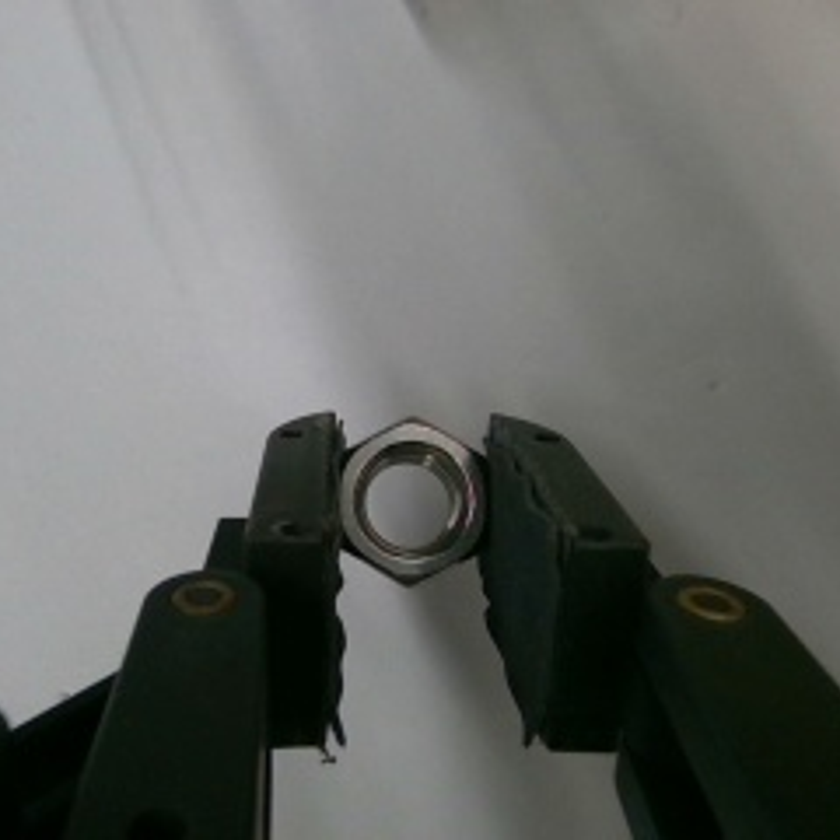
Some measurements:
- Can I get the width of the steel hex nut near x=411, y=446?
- Approx. 0.8 inches.
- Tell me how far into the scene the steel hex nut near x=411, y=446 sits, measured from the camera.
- Approx. 3.9 inches.
